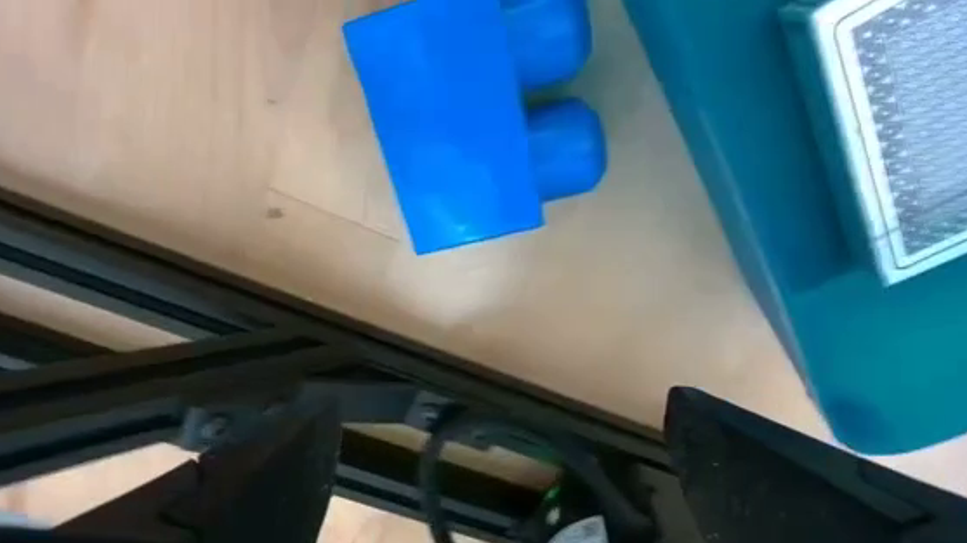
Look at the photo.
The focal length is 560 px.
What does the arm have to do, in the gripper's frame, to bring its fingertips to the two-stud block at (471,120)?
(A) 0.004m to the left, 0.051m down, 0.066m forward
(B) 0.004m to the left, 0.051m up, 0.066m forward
B
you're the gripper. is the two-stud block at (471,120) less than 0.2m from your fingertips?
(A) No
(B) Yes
B
